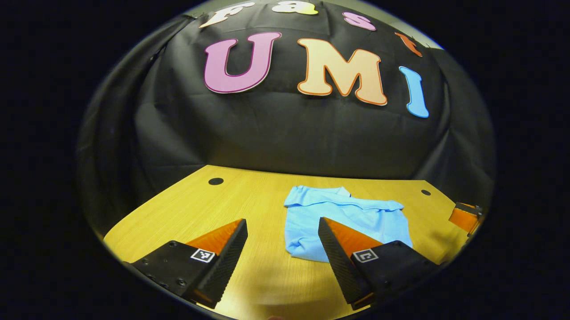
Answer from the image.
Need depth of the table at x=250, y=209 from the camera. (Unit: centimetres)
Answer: 32.7 centimetres
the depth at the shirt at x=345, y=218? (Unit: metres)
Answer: 0.290 metres
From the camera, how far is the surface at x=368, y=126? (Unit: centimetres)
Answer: 43.5 centimetres
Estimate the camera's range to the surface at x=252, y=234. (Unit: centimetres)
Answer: 24.3 centimetres
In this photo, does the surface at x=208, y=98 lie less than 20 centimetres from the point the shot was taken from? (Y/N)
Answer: N
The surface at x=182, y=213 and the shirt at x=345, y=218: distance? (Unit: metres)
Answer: 0.397 metres
